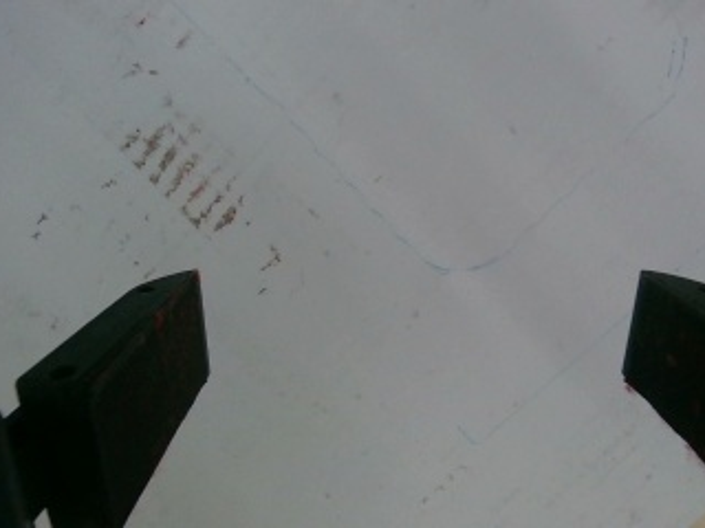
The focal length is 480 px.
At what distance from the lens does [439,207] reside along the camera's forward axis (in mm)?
243

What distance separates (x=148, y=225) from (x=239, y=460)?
13.9cm

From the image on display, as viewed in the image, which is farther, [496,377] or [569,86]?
[496,377]

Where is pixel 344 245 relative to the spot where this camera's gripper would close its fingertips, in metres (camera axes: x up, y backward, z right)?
(0.016, -0.137, -0.017)

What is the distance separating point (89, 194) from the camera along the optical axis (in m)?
0.257

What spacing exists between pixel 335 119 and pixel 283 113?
2.7 cm

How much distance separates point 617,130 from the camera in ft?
0.761

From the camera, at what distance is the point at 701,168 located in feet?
0.759

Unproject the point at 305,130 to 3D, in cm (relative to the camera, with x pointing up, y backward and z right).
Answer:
(6.7, -24.3, -2.4)

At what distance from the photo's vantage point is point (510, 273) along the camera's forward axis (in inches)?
9.61

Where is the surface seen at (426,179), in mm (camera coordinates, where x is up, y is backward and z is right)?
(43, -241, 38)

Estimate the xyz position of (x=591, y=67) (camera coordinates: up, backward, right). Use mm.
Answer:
(97, -229, 117)

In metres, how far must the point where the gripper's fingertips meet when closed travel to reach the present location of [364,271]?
0.138

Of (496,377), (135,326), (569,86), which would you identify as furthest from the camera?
(496,377)

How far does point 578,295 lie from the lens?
0.243m

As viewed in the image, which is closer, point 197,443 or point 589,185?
point 589,185

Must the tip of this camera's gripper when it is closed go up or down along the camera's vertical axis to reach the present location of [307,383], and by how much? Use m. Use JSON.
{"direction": "down", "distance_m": 0.058}

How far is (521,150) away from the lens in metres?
0.236

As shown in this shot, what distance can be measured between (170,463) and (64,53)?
226 millimetres

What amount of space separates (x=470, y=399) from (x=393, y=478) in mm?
62

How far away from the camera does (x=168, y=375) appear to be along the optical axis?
81mm

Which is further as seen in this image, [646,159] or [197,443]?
[197,443]

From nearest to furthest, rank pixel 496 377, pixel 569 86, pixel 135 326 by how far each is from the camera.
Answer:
pixel 135 326
pixel 569 86
pixel 496 377

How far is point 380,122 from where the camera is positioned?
9.43 inches

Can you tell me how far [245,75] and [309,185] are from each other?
6.3cm

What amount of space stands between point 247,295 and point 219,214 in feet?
0.148

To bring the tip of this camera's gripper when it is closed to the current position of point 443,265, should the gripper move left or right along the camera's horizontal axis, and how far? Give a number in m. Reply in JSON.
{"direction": "right", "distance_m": 0.034}
